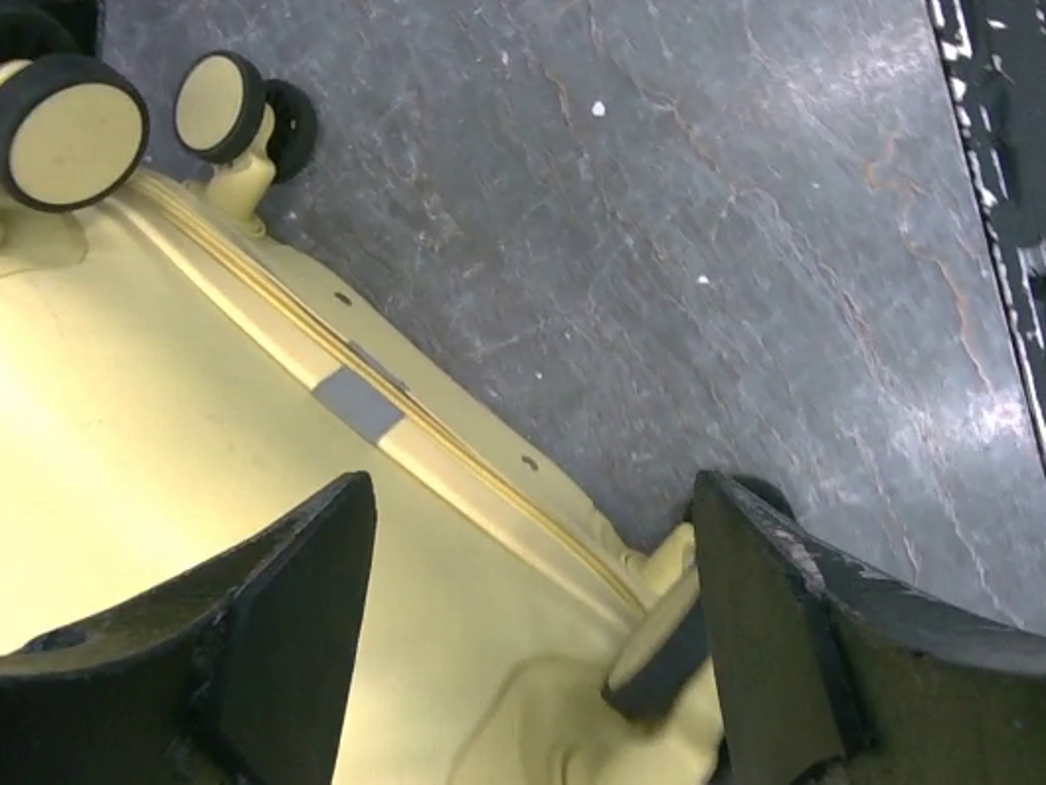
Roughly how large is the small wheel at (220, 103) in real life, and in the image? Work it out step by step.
Physical size ≈ 5.3 cm
Opposite edges: (199, 156), (240, 55)
Size in the image = √((240 − 199)² + (156 − 55)²) = 109 px
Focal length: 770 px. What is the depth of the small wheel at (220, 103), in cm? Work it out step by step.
Depth = focal length × physical size ÷ size in the image = 770 × 5.3 ÷ 109 = 37.4 cm
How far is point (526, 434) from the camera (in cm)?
41.2
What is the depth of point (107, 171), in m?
0.274
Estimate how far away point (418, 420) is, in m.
0.304
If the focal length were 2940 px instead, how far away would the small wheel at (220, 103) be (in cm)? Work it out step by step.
Depth = focal length × physical size ÷ size in the image = 2940 × 5.3 ÷ 109 = 143.0 cm
